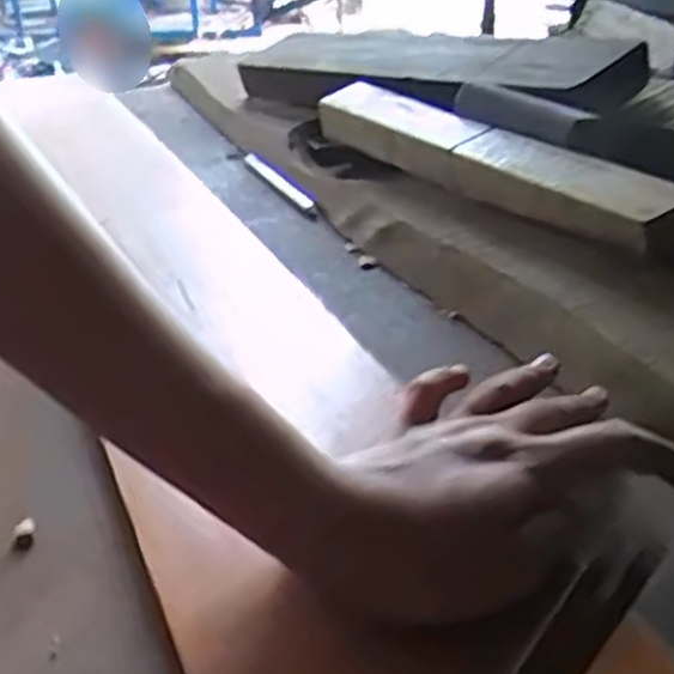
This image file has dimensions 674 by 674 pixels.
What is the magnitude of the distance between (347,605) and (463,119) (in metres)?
0.376

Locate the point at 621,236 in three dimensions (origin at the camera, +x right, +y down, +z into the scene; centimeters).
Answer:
(14.1, -5.0, 44.0)

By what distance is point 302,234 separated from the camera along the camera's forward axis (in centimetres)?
57.6

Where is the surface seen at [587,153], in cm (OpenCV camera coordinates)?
(13.9, -10.2, 49.2)

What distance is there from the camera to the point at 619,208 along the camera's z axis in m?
0.433

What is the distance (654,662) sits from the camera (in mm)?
257

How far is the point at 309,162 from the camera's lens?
66.7 centimetres

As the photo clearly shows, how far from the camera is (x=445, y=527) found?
0.270 metres

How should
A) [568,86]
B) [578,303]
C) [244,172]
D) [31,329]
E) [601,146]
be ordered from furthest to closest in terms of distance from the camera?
[244,172] → [568,86] → [601,146] → [578,303] → [31,329]

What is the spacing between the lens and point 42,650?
27.4cm

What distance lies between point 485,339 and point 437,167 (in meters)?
0.151

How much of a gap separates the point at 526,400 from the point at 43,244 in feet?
0.604

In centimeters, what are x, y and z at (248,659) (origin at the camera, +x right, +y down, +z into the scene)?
(-2.6, 9.5, 25.7)

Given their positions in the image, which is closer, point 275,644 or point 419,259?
point 275,644

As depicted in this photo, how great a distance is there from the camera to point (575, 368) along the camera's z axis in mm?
392

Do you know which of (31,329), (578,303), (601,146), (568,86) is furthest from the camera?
(568,86)

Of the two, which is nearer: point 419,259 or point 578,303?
point 578,303

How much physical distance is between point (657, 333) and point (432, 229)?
163 mm

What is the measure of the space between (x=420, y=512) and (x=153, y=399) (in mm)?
88

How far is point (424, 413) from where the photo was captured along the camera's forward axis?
0.331 m

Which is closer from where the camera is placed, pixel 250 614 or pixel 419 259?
pixel 250 614

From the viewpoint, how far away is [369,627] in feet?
0.864

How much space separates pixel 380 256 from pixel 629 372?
0.609ft
